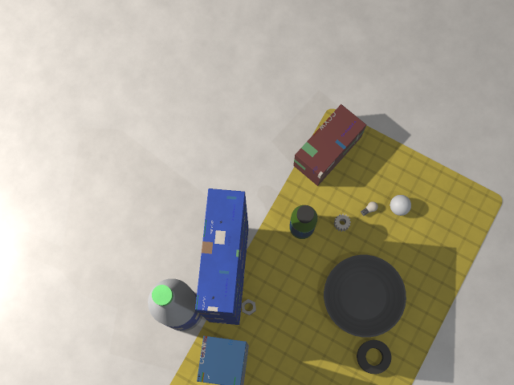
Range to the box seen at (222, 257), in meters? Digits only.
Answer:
1.10
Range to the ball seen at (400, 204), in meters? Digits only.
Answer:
1.39
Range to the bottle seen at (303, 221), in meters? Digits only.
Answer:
1.30
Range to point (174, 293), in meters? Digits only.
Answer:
1.13
